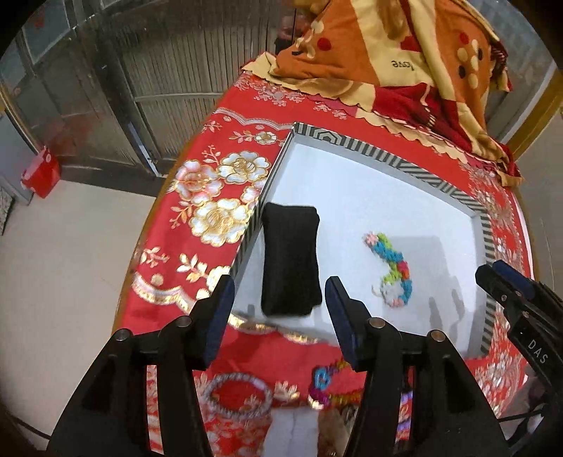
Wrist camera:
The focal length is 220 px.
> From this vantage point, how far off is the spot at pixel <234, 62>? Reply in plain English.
It's roughly 0.542 m from the lens.
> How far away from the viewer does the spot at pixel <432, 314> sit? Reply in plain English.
That's 0.192 m.
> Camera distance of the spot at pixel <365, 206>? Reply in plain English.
Its depth is about 0.241 m.
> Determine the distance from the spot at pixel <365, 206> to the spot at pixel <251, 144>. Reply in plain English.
About 0.166 m apart.
